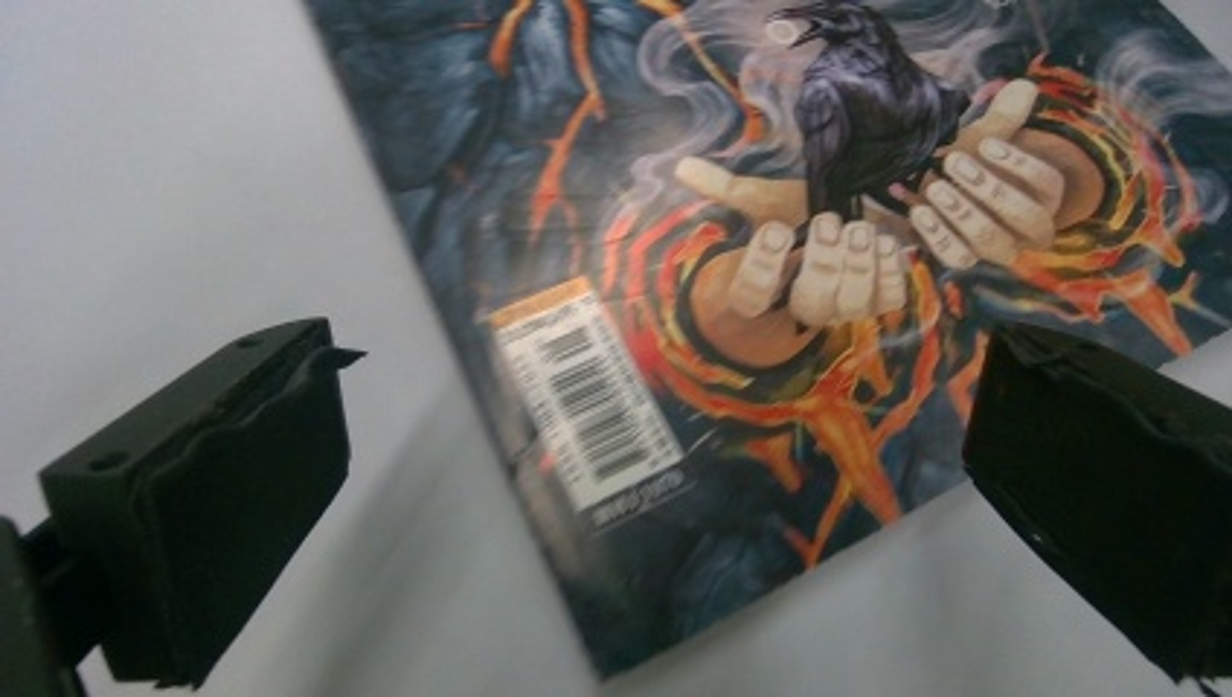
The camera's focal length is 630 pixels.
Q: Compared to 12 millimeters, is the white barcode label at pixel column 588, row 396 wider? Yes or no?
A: yes
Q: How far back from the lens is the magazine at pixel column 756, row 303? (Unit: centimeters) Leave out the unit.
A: 13.2
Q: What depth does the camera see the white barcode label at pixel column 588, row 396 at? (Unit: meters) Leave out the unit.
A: 0.124
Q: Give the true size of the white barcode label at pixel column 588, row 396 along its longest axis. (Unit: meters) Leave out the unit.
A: 0.043
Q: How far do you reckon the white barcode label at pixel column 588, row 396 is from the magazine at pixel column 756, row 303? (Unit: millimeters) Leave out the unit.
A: 40
